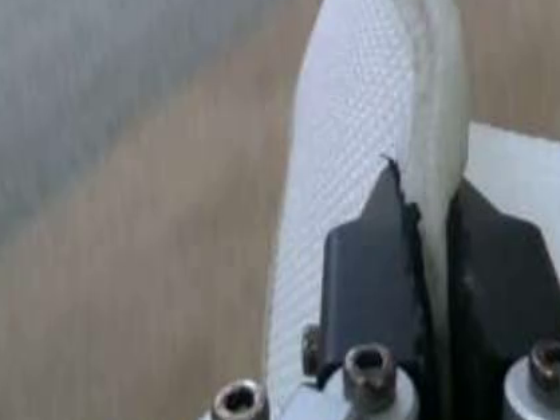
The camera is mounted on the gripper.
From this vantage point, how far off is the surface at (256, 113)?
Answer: 21.9 inches
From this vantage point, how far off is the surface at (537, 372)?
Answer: 3.3 inches
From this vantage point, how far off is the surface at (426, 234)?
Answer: 4.7 inches
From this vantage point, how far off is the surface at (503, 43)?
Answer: 19.7 inches
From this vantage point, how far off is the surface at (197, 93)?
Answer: 23.8 inches
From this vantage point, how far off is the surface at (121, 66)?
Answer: 27.3 inches
